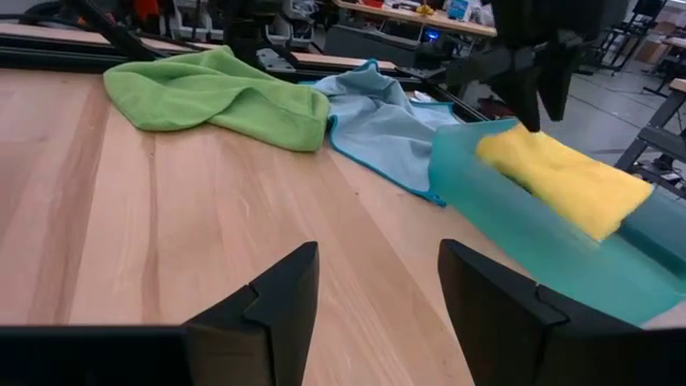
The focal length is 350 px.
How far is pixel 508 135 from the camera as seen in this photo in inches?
15.39

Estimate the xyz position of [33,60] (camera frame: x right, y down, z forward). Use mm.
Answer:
(-388, -166, 429)

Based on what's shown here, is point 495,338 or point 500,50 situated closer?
point 495,338

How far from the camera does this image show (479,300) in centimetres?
8.0

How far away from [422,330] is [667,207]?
0.321m

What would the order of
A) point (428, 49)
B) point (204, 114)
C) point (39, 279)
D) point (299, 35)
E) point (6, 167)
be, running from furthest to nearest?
1. point (428, 49)
2. point (299, 35)
3. point (204, 114)
4. point (6, 167)
5. point (39, 279)

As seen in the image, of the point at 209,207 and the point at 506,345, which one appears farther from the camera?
the point at 209,207

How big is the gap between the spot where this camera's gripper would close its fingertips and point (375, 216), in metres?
0.234

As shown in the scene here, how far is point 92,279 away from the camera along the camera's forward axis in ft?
0.734

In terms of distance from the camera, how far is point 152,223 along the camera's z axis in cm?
27.2

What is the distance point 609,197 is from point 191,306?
36.3cm

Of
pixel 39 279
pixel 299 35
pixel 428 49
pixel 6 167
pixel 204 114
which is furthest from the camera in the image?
pixel 428 49

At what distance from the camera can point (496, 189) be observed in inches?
13.40

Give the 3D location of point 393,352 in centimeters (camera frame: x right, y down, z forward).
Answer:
(3.2, 10.4, 22.7)

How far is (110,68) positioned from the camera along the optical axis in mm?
459

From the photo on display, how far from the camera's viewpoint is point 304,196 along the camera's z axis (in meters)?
0.342

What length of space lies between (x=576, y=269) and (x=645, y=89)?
18.126 feet

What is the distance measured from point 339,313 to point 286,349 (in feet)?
0.596

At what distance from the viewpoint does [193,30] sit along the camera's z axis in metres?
1.875

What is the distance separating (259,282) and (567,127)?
403.5 cm

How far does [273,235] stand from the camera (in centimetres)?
29.1

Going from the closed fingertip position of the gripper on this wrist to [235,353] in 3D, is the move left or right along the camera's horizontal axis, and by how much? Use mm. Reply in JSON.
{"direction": "left", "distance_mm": 25}

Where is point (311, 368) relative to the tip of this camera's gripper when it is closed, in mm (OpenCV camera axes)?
(-31, 86, 98)

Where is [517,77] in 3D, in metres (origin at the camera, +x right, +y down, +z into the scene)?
(0.166, -0.112, 0.332)

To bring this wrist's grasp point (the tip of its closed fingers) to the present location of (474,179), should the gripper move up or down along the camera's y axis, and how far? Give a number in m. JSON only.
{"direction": "up", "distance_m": 0.033}

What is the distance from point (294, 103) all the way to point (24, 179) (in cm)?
27.3

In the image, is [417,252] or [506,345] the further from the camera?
[417,252]
